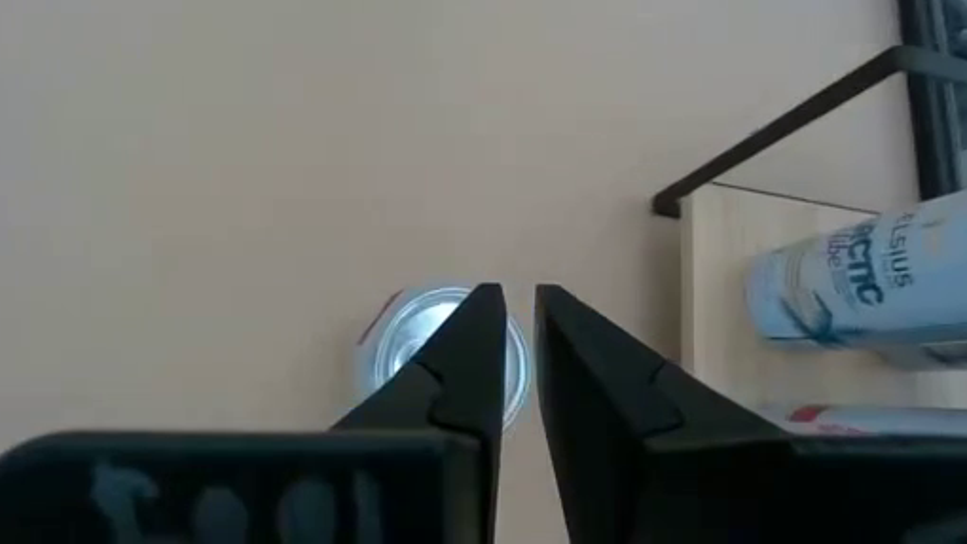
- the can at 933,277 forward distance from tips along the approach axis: 0.110 m
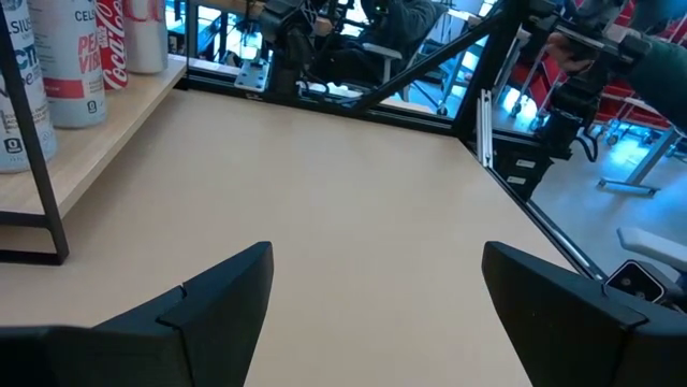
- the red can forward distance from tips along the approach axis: 0.319 m
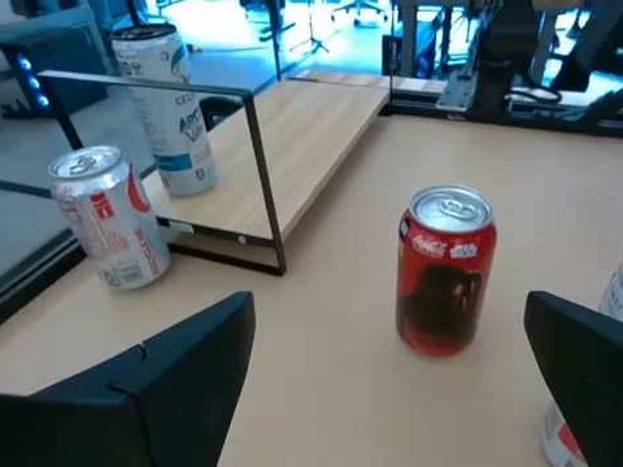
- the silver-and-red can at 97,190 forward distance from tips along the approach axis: 0.235 m
